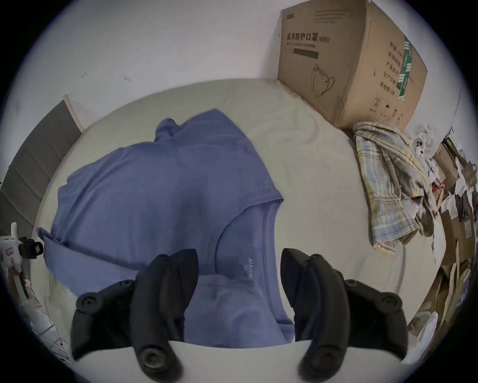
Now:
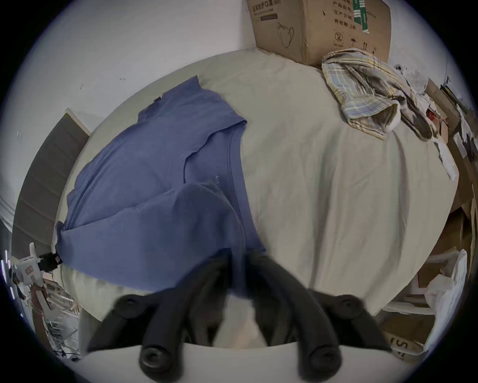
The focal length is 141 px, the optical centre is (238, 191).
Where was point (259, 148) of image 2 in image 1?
hidden
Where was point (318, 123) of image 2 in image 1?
[350, 249]
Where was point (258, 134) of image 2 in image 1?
hidden
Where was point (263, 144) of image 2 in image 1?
hidden
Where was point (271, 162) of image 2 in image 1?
hidden
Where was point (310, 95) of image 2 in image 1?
[348, 198]
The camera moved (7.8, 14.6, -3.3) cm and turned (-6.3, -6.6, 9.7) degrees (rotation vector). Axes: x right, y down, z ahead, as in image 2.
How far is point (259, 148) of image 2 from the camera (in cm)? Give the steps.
In image 1: hidden, so can't triangulate
Depth by eye ≈ 17.5 cm
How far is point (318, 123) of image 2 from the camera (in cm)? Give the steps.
In image 1: (350, 249)
Lens distortion: too large to triangulate
Depth by eye ≈ 18.0 cm
